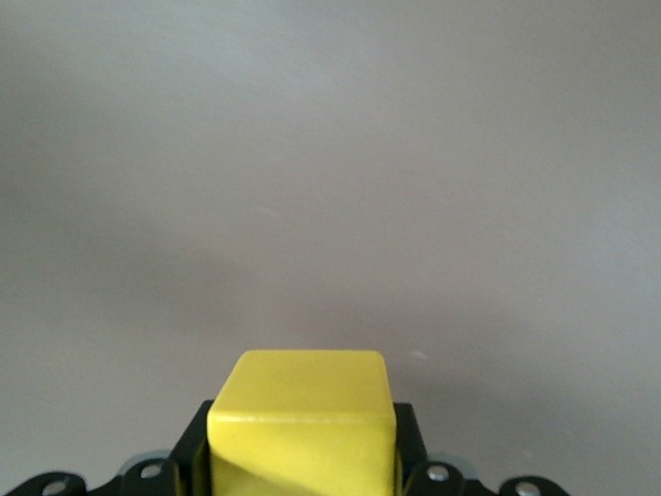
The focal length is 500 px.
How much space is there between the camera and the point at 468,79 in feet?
0.96

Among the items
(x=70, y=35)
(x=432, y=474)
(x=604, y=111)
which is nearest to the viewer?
(x=432, y=474)

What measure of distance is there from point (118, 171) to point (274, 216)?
4.15 inches

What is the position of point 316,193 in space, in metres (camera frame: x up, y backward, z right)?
(0.034, -0.310, -0.009)

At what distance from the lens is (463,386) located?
12.43 inches

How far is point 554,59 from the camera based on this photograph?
0.943ft

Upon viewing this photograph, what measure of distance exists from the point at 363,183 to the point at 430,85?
71 millimetres

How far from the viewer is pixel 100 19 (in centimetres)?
31.0

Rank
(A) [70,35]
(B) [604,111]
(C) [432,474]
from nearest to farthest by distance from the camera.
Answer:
(C) [432,474]
(B) [604,111]
(A) [70,35]

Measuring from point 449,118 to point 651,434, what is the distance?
0.24 meters

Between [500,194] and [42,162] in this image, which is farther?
[42,162]

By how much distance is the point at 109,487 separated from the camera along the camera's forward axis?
0.11 meters

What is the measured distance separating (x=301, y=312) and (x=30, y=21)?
0.825ft

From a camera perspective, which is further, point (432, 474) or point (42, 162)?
point (42, 162)

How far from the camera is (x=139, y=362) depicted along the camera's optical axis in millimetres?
335

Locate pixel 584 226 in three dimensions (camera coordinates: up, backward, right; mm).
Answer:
(13, -297, 156)

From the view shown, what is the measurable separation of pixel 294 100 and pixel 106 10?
13.0cm

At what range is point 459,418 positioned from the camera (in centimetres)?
31.8

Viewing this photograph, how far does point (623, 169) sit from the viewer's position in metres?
0.29

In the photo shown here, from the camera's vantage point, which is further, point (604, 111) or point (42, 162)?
point (42, 162)

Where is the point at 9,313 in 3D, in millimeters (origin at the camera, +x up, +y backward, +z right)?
(-45, -340, -219)

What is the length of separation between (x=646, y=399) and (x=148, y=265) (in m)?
0.33

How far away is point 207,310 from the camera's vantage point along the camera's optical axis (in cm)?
32.6
